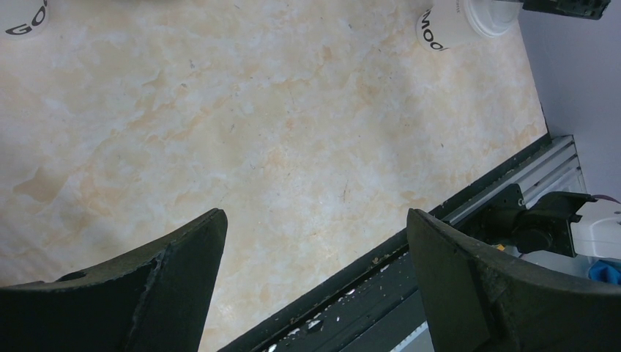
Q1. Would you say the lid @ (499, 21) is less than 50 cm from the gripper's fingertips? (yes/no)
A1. Yes

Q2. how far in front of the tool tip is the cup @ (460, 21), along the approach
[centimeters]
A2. 35 cm

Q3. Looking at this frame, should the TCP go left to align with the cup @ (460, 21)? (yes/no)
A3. No

